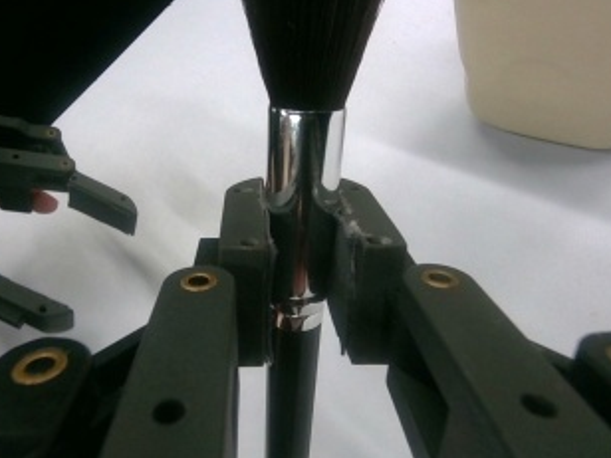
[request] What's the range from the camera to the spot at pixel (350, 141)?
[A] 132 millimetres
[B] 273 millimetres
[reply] B
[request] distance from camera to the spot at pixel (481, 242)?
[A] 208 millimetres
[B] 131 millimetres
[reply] A
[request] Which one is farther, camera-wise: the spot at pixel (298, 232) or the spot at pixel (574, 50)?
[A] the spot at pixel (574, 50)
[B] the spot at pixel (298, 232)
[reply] A
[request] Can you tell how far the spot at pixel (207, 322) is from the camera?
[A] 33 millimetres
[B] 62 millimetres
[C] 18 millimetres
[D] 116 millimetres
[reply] B
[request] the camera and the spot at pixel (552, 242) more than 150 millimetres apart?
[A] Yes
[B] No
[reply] A
